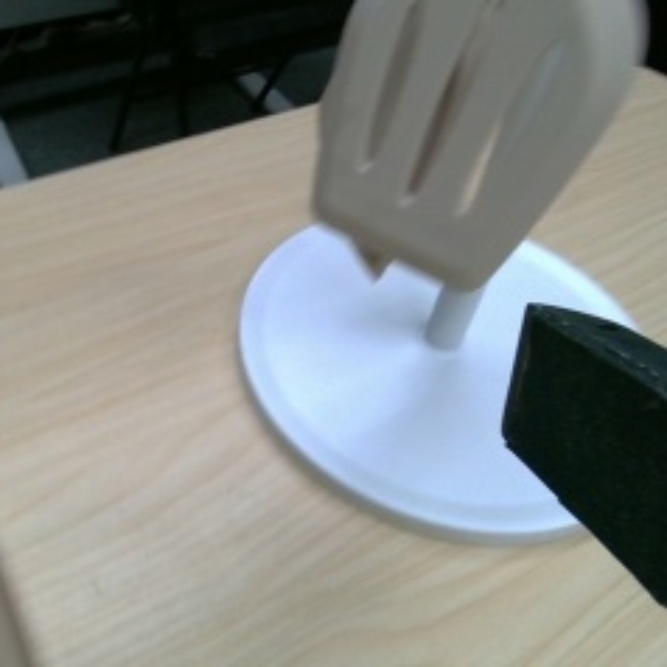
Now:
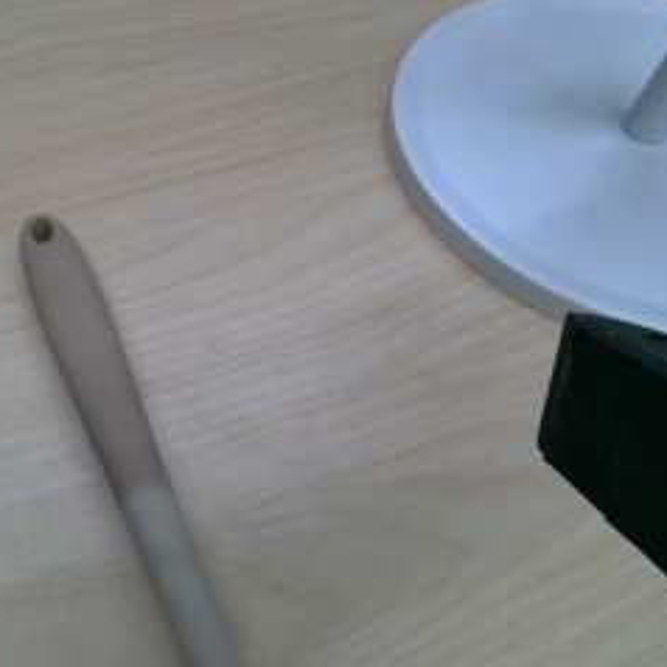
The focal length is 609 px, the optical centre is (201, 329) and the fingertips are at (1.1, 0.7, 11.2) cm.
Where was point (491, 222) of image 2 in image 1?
[324, 439]
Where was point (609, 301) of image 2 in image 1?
[422, 503]
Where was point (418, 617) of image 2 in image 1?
out of view
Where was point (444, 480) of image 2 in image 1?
out of view
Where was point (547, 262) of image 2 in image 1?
[369, 470]
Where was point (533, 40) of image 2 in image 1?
[350, 261]
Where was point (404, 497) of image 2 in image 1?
out of view
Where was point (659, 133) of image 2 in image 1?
[451, 342]
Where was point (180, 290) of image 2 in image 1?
[66, 535]
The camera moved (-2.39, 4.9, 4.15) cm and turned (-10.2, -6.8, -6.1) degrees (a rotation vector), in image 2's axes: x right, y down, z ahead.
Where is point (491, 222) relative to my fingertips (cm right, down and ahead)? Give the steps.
Same point in image 1: (324, 439)
Lens distortion: small
Corrected for the turn = (324, 439) rotated by (10.2, 6.8, 6.1) degrees = (392, 348)
Disparity in y = 348 − 222 = 126 px
Pixels from centre = 348 − 329 = 19 px
Depth = (focal length × move down − pixels from centre × move ahead) ÷ disparity = (609 × 4.9 − 19 × 4.15) ÷ 126 = (2984.1 − 78.85) ÷ 126 = 2905.25 ÷ 126 = 23.1 cm
Right of the camera ≈ 11.1 cm
Down from the camera ≈ -4.1 cm
Offset = (right, down, depth) − fingertips = (11.1, -4.1, 23.1) − (1.1, 0.7, 11.2) = (10.0, -4.8, 11.9) cm
Is that point where the fingertips would close? no
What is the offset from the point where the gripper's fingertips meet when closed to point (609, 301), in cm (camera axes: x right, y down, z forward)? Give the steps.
Same point in image 1: (422, 503)
Lens distortion: small
Corrected for the turn = (422, 503) rotated by (10.2, 6.8, 6.1) degrees = (483, 422)
Disparity in x = 483 − 609 = -126 px
Pixels from centre = 483 − 201 = 282 px
Depth = (focal length × move right − pixels from centre × move ahead) ÷ disparity = (609 × (-2.39) − 282 × 4.15) ÷ (-126) = (-1455.51 − 1170.3) ÷ (-126) = -2625.81 ÷ (-126) = 20.8 cm
Right of the camera ≈ 14.1 cm
Down from the camera ≈ -1.0 cm
Offset = (right, down, depth) − fingertips = (14.1, -1.0, 20.8) − (1.1, 0.7, 11.2) = (13.0, -1.7, 9.6) cm
Is that point where the fingertips would close? no
